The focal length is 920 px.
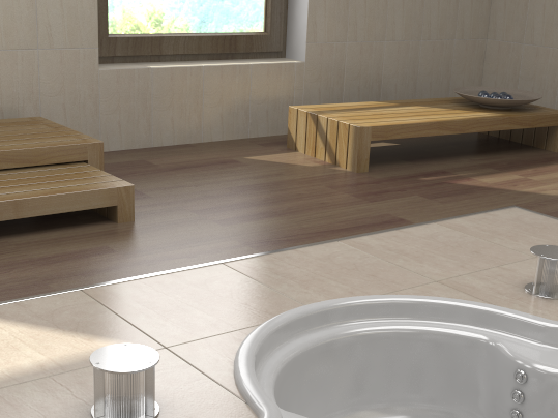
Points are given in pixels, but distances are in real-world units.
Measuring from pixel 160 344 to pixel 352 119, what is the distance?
239 centimetres

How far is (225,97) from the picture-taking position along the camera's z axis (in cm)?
494

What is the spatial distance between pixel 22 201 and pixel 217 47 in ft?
6.98

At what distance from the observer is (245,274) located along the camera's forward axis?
292 centimetres

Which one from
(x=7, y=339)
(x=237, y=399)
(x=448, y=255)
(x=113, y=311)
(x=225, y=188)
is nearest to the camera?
(x=237, y=399)

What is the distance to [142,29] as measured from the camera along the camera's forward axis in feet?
15.6

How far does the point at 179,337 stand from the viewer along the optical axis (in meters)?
2.41

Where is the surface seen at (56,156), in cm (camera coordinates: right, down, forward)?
(-87, -20, 363)

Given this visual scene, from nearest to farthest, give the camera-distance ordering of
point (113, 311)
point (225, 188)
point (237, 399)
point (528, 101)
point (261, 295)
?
point (237, 399), point (113, 311), point (261, 295), point (225, 188), point (528, 101)

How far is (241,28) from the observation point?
5.13m

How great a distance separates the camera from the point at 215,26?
5.02 m

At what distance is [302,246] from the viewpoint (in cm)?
322

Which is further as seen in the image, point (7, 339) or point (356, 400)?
point (356, 400)

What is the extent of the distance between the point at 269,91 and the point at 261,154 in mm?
562

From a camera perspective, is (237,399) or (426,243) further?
(426,243)

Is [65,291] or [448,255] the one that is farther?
[448,255]

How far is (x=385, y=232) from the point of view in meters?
3.45

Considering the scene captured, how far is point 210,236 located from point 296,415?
1268 mm

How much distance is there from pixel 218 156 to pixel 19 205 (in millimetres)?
1579

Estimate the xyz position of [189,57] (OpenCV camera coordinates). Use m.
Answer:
(-0.47, -0.80, 4.96)

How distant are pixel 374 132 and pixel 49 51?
5.09 feet

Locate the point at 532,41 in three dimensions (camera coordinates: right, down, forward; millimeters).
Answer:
(1580, -1038, 5789)

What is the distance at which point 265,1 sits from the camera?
5183mm
